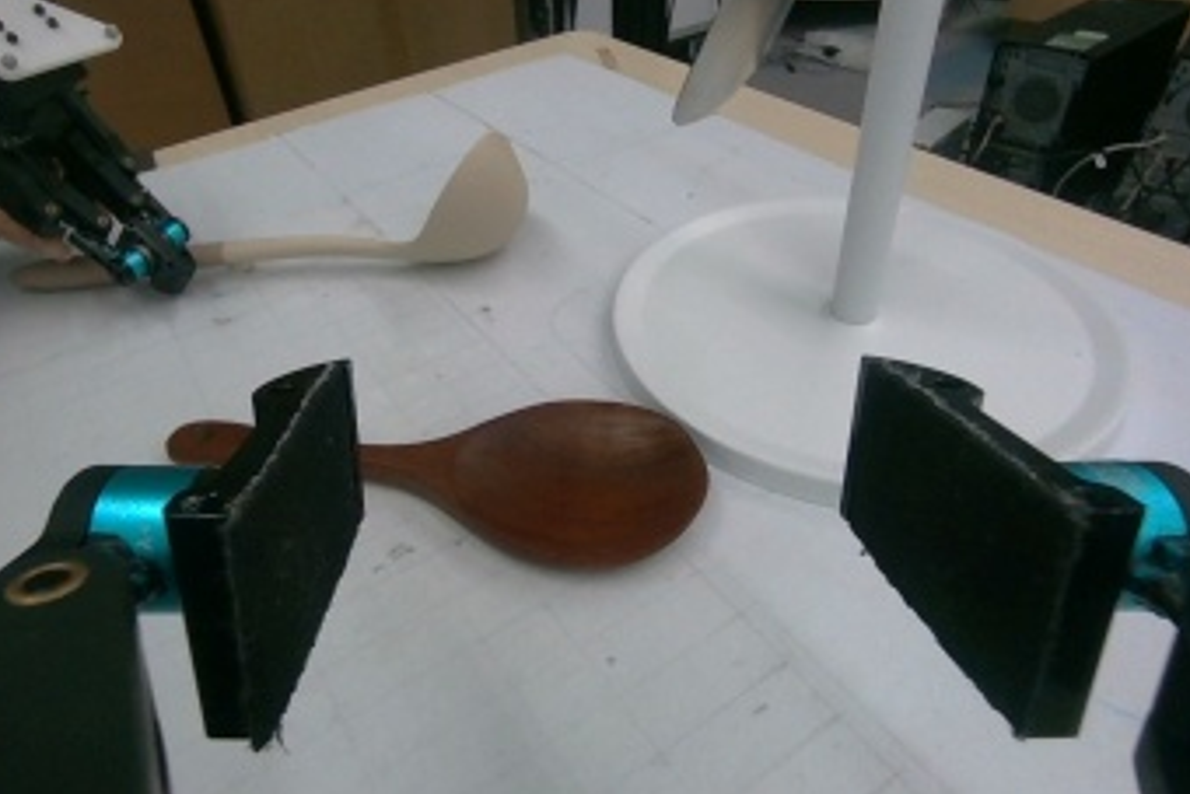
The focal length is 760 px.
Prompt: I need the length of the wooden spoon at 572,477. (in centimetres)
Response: Around 11.0 centimetres long.

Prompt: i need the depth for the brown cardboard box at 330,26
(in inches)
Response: Approximately 70.2 inches.

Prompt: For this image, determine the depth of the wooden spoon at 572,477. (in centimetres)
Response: 27.6 centimetres.

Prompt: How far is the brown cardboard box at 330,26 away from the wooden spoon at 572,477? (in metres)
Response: That's roughly 1.803 metres.

